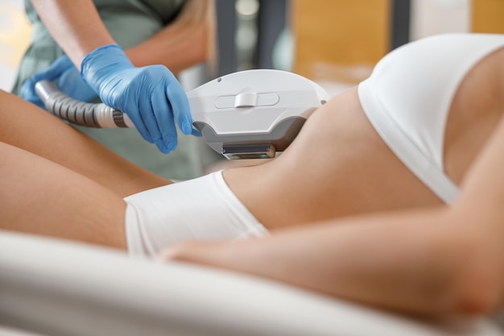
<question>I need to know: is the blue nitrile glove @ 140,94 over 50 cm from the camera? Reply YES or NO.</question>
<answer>YES</answer>
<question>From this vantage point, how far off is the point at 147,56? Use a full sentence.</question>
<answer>The z-distance from the camera to the point at 147,56 is 153.0 cm.</answer>
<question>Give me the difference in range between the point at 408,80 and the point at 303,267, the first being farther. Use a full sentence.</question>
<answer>From the viewpoint, the point at 408,80 is farther than the point at 303,267 by approximately 15.7 cm.</answer>
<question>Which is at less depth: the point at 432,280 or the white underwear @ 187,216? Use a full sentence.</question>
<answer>The point at 432,280 and the white underwear @ 187,216 differ in depth, and the closer of them is the point at 432,280.</answer>
